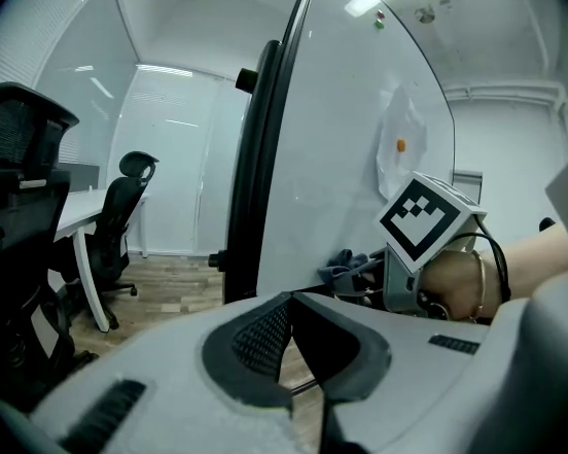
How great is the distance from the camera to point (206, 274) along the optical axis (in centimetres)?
158.3

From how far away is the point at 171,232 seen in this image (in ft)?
5.502

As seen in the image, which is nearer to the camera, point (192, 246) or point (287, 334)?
point (287, 334)

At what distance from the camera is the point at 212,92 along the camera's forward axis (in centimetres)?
146.5

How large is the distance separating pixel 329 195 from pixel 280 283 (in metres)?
0.140

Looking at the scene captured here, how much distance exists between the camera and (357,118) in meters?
0.195

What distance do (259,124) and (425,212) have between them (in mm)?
167

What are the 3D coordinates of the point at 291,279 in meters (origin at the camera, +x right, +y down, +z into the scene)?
(0.011, 0.075, 0.215)

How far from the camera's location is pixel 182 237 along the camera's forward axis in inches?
69.27

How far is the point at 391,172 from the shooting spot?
0.262 m

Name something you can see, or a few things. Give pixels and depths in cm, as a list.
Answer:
- cloth (347, 263): 22.5 cm

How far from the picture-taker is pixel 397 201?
0.116 metres

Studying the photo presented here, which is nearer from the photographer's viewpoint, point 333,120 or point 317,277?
point 333,120

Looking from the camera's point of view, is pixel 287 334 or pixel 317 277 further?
pixel 317 277

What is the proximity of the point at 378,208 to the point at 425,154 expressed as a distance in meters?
0.326

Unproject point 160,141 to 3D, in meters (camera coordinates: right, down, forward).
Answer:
(-1.441, -0.963, 1.371)

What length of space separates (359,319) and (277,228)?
0.432 feet

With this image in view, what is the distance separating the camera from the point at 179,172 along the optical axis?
1.573 meters
